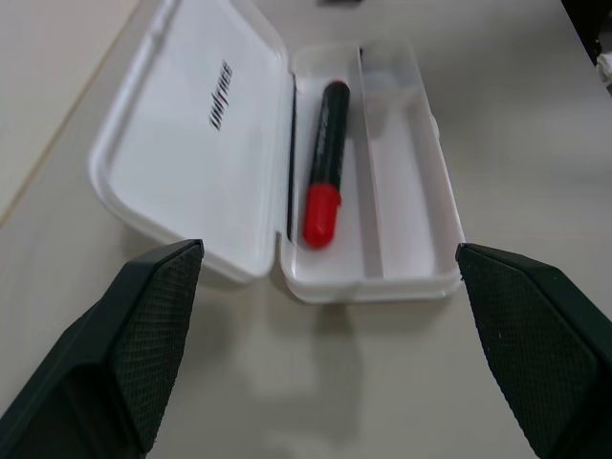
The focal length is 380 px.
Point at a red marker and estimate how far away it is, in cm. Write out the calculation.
Position in the image: (325, 176)
Endpoints: (312, 163), (341, 166)
Span in the image = √((341 - 312)² + (166 - 163)²) = 29 px
Physical span ≈ 1.6 cm
Depth = focal length × physical span / span in the image = 380 × 1.6 / 29 = 21.0 cm
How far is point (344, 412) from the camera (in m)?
0.14
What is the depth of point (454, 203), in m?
0.18
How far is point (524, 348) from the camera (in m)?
0.07
